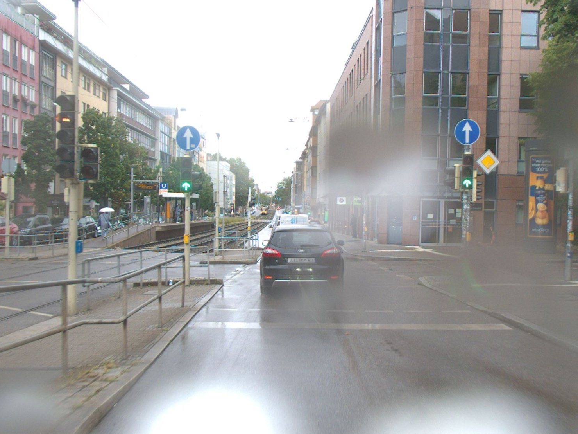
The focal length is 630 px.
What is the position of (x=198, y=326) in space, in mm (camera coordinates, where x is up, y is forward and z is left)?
(-1567, 9474, 1350)

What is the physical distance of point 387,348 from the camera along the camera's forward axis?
7.84 m

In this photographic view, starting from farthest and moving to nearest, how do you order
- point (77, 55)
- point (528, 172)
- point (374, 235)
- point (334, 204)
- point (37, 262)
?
point (334, 204) > point (374, 235) > point (528, 172) > point (37, 262) > point (77, 55)

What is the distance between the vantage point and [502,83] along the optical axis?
34.5m

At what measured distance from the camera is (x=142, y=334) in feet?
28.9

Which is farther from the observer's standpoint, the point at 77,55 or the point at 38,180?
the point at 38,180

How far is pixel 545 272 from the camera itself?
18529 millimetres

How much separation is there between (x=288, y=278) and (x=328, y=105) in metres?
66.2

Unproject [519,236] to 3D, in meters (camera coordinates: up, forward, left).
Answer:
(-1.01, 34.91, -12.84)

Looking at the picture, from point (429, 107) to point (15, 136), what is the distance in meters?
33.6

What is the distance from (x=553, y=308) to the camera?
1059 centimetres

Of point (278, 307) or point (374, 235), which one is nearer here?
point (278, 307)

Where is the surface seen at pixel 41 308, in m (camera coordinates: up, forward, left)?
(-1.61, 11.85, 4.60)

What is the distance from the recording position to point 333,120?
6954 centimetres

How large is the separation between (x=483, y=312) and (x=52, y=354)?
22.9 feet

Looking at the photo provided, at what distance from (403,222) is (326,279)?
23.1 m

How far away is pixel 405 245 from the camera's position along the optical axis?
33632 millimetres

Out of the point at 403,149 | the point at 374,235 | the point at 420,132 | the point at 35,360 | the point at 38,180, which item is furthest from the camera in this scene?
the point at 38,180

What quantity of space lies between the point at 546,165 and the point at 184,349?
23640 mm

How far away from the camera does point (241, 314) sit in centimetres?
1075

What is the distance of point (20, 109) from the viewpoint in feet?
169

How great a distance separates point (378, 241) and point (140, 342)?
97.4ft

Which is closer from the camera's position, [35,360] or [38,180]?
[35,360]
